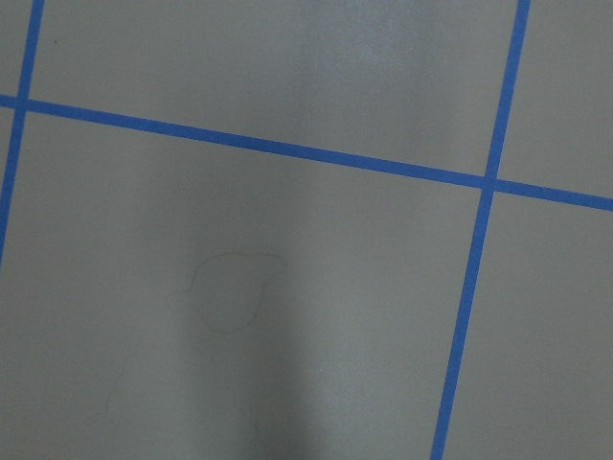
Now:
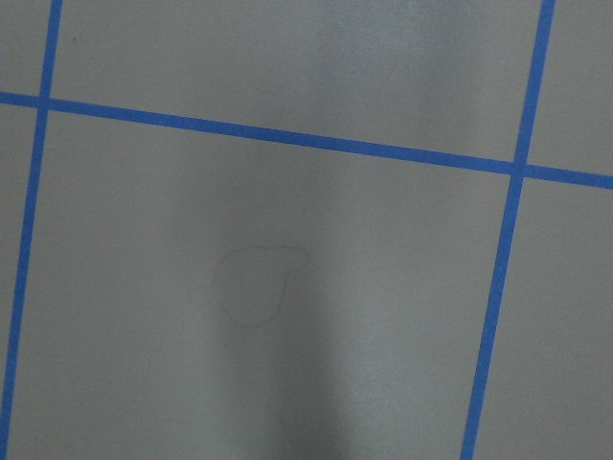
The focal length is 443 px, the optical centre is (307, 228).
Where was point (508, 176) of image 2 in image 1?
[479, 190]
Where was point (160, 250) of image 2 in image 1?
[137, 255]
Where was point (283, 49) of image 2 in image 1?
[266, 60]
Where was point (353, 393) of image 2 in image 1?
[327, 399]
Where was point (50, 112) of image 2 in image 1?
[28, 113]
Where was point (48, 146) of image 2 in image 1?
[25, 147]
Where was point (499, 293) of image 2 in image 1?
[469, 302]
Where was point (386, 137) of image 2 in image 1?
[364, 149]
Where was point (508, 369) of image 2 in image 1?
[476, 376]
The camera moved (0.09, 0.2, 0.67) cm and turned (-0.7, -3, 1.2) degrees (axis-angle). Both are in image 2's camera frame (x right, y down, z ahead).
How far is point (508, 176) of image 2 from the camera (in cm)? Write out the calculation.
In image 1: (479, 190)
Lens distortion: small
With the camera's turn undone = (479, 190) rotated by (0.7, 3, -1.2) degrees = (506, 180)
Disparity in y = 180 - 176 = 4 px, too small to triangulate
Depth ~ 35.2 cm
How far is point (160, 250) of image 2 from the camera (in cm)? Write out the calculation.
In image 1: (137, 255)
Lens distortion: small
With the camera's turn undone = (137, 255) rotated by (0.7, 3, -1.2) degrees = (164, 252)
Disparity in x = 164 - 160 = 4 px, too small to triangulate
Depth ~ 37.9 cm
